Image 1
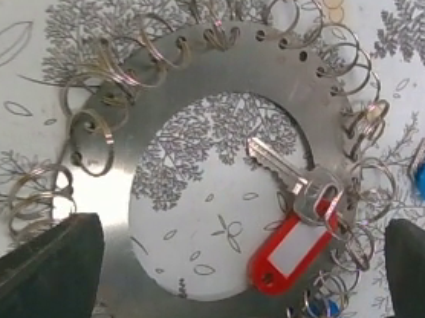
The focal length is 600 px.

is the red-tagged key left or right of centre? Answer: right
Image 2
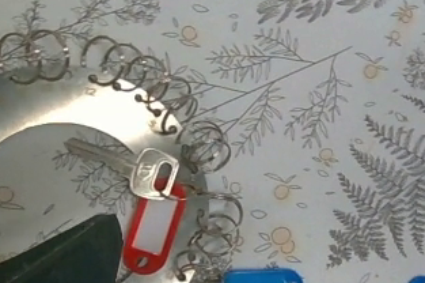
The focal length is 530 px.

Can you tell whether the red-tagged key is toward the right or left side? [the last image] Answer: left
